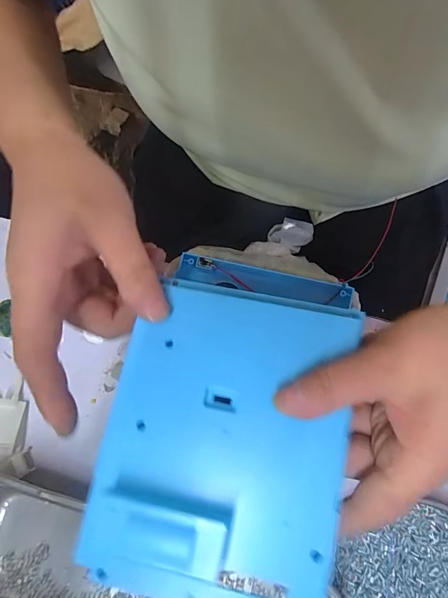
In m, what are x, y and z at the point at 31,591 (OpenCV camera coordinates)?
(-0.143, 0.219, 0.258)

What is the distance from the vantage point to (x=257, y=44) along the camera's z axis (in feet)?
0.61

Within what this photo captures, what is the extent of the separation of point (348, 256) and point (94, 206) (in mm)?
397

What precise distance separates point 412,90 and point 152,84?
14.7cm

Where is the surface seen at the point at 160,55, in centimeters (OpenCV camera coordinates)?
(-3.3, -13.1, 20.3)

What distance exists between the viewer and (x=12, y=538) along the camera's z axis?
10.66 inches

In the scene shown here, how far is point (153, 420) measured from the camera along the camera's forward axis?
7.13 inches

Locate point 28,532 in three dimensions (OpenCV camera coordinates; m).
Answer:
(-0.151, 0.182, 0.271)

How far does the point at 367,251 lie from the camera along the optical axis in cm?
48.0

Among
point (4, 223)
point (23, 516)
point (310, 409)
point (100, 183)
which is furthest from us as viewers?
point (4, 223)

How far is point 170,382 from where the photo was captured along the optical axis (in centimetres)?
18.6

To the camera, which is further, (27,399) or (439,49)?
(27,399)

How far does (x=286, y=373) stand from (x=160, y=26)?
190 millimetres

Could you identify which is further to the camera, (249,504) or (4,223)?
(4,223)

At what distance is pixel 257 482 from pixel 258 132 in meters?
0.20

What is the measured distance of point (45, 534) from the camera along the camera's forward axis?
0.27m

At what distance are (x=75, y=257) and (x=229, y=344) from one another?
9.0 centimetres

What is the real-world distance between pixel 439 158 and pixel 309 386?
0.17 metres

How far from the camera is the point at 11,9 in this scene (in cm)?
25.4

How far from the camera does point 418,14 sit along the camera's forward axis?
0.16 metres

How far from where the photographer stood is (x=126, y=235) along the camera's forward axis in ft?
0.61

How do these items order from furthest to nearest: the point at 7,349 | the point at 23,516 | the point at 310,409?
the point at 7,349
the point at 23,516
the point at 310,409
